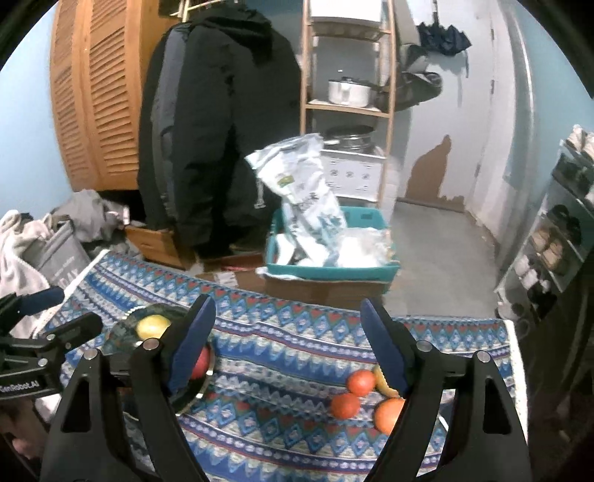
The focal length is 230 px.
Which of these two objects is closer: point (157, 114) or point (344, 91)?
point (157, 114)

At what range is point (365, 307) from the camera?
10.4cm

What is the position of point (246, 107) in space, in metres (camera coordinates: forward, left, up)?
(0.534, 0.110, 0.354)

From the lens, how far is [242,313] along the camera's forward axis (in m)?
0.43

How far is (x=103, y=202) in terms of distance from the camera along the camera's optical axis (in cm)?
77.3

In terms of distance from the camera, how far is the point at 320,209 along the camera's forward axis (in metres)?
0.66

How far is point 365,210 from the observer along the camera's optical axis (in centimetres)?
74.1

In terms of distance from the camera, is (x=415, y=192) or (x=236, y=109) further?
(x=415, y=192)

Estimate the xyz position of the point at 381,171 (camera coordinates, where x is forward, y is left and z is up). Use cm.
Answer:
(68.5, -30.8, 22.5)

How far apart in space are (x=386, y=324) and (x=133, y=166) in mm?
927

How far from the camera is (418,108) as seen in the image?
1.13 metres

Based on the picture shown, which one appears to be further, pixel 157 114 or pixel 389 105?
pixel 389 105

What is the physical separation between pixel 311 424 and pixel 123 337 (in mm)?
394

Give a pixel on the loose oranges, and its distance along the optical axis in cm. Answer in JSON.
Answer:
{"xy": [345, 405], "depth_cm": 26.1}

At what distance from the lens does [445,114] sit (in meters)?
1.09

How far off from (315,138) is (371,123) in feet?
1.55

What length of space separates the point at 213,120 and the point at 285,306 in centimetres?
48.0

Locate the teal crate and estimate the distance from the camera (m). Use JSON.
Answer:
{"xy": [334, 272], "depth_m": 0.557}

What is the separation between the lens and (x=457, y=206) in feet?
4.76
